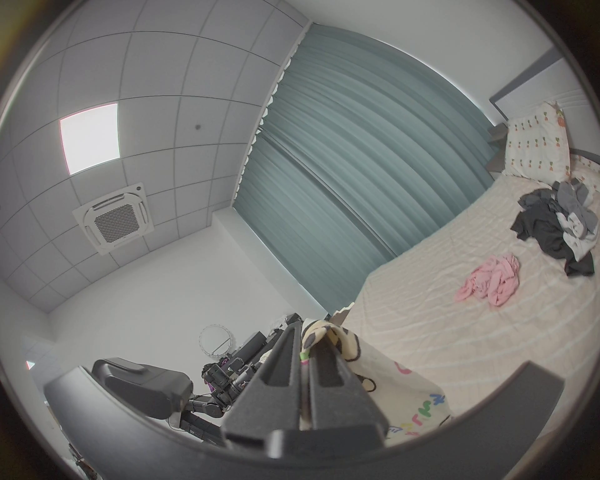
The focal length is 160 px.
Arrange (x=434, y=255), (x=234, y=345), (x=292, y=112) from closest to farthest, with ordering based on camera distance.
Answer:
1. (x=434, y=255)
2. (x=292, y=112)
3. (x=234, y=345)

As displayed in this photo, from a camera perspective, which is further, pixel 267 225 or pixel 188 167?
pixel 267 225

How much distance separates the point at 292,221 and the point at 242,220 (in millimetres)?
1249

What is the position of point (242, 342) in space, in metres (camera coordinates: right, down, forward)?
(-0.873, 1.578, 2.156)

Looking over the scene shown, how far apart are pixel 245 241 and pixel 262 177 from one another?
3.919ft

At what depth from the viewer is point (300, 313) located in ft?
8.41

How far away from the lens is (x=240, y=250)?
108.86 inches

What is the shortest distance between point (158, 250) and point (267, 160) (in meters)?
2.46

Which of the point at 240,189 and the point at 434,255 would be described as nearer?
the point at 434,255

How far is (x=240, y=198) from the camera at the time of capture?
2.97 metres

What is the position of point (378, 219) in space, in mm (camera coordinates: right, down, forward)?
(859, -220, 1653)

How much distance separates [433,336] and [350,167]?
1630mm

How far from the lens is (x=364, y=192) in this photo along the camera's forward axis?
64.11 inches

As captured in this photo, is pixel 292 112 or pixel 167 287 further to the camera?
pixel 167 287

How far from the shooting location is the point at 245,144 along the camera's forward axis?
2.22 m

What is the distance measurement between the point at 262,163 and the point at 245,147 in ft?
1.37

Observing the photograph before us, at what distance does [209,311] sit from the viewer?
2210 millimetres

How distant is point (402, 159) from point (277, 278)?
96.82 inches

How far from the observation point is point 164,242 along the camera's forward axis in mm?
2396

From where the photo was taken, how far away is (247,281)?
2735 mm

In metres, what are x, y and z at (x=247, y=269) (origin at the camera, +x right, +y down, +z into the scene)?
(-0.945, 0.533, 2.819)

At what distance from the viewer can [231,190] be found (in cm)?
285.8

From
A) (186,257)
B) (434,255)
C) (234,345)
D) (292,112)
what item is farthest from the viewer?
(186,257)
